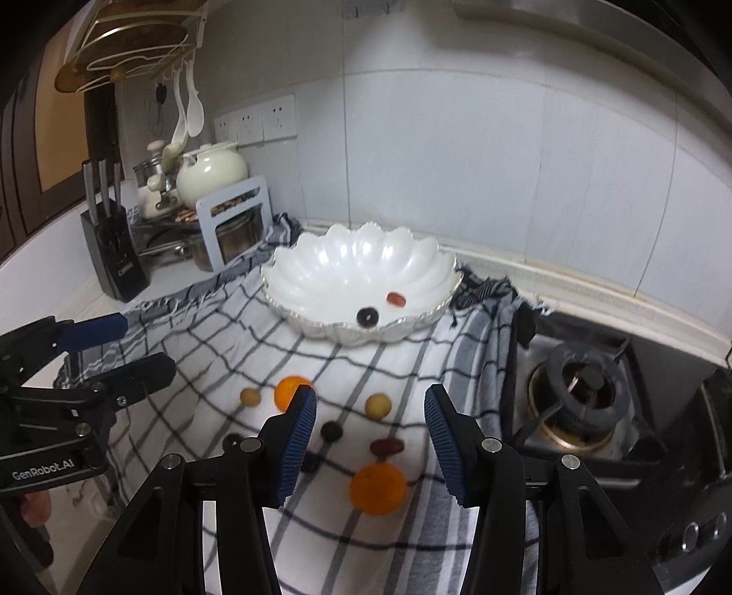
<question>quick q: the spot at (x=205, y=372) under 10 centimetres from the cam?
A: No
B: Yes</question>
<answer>A</answer>
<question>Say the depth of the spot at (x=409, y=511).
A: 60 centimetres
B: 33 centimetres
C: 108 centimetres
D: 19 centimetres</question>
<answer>D</answer>
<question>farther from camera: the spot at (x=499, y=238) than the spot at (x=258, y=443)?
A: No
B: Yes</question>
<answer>B</answer>
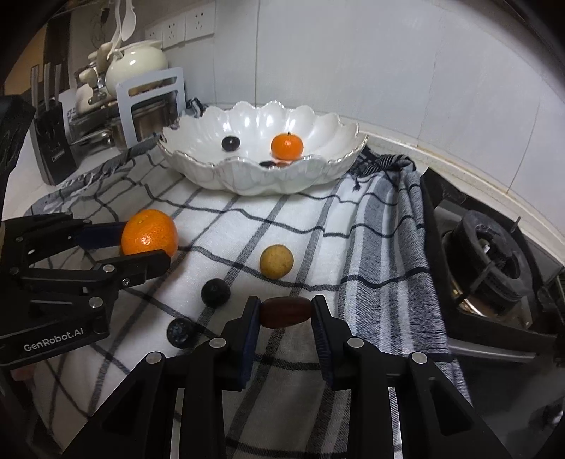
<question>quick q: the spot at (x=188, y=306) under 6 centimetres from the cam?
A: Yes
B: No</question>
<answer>B</answer>
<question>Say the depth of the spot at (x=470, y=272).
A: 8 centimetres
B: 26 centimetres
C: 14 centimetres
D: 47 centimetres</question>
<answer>C</answer>
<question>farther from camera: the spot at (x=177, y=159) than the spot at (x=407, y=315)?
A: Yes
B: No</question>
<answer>A</answer>
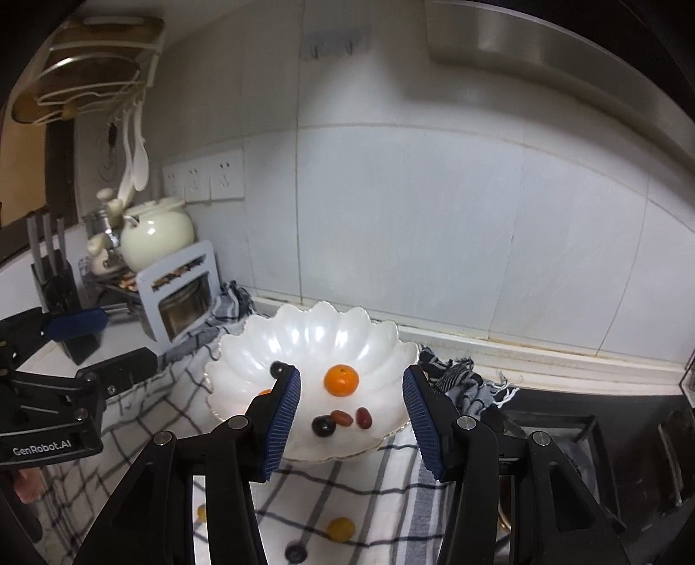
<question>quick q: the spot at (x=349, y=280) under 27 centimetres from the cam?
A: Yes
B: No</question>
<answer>B</answer>
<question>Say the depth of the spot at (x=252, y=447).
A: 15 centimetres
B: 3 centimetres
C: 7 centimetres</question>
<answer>C</answer>
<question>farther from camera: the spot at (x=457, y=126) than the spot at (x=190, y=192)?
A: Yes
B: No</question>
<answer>B</answer>
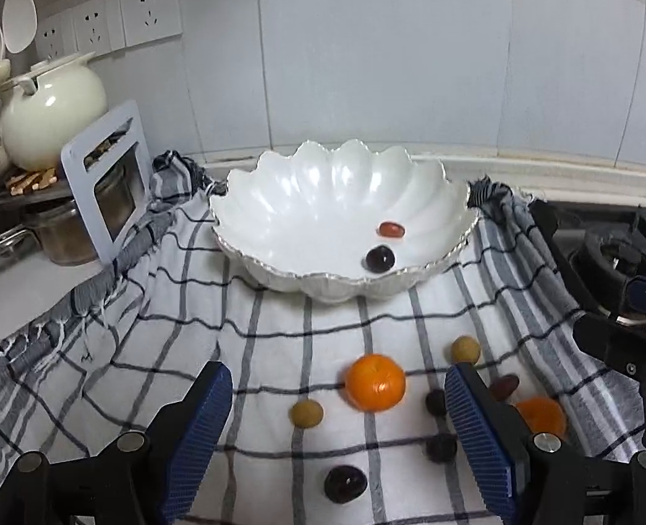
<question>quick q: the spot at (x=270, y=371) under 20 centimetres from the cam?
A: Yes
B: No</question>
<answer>B</answer>
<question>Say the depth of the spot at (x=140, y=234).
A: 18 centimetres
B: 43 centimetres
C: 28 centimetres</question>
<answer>B</answer>
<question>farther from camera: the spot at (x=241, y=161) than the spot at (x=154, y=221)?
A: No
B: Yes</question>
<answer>B</answer>
